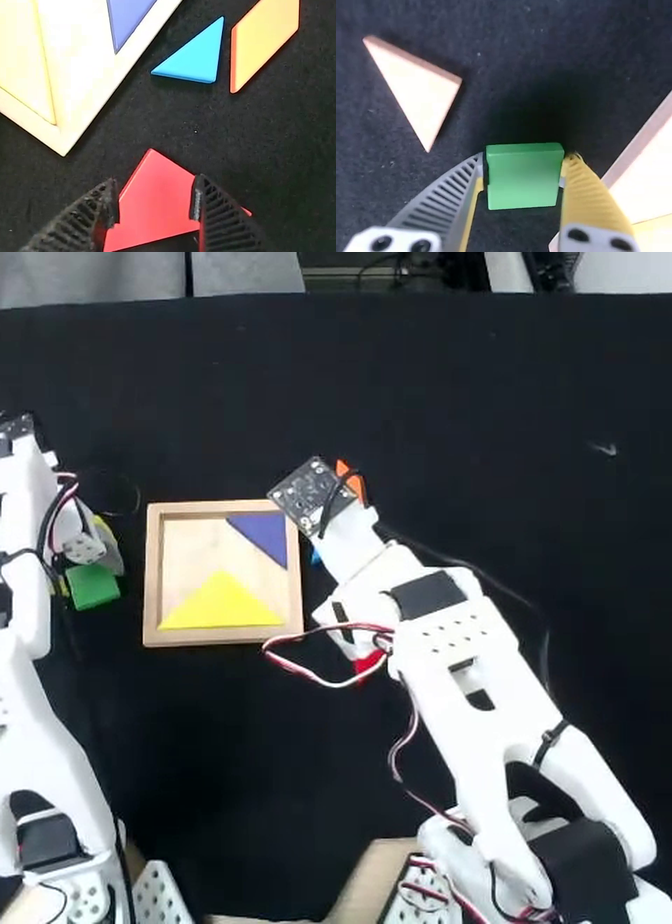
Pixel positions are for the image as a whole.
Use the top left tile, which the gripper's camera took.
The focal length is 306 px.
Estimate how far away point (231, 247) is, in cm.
9.2
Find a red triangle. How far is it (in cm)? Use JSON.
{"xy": [156, 201], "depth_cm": 16.5}
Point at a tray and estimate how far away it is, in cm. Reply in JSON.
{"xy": [75, 121], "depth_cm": 16.2}
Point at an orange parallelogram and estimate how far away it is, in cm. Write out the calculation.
Pixel: (264, 36)
Edge pixels: (240, 19), (275, 52)
Apparent span = √((275 − 240)² + (52 − 19)²) = 48 px
Real span ≈ 2.6 cm
Depth = focal length × real span ÷ apparent span = 306 × 2.6 ÷ 48 = 16.6 cm
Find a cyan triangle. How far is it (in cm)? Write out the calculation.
Pixel: (195, 56)
Edge pixels: (186, 44), (215, 80)
Apparent span = √((215 − 186)² + (80 − 44)²) = 46 px
Real span ≈ 2.4 cm
Depth = focal length × real span ÷ apparent span = 306 × 2.4 ÷ 46 = 16.0 cm
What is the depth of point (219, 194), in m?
0.120
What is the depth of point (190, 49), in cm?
16.0
